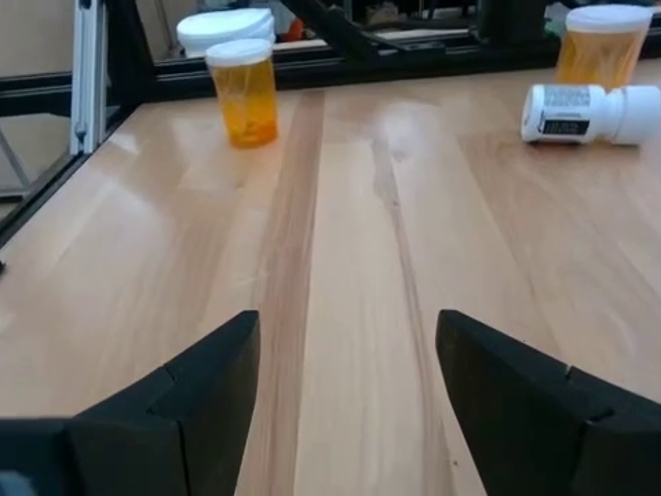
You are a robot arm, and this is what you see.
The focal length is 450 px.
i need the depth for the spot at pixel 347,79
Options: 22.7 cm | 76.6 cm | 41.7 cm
41.7 cm
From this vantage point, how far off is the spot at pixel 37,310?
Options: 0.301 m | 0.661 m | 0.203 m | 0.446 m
0.203 m
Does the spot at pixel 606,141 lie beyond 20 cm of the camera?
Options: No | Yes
Yes
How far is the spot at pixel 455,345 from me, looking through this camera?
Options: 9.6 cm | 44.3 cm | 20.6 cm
9.6 cm
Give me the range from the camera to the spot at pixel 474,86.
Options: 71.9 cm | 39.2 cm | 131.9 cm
39.2 cm
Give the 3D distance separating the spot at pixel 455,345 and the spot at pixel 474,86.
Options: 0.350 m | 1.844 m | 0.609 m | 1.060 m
0.350 m
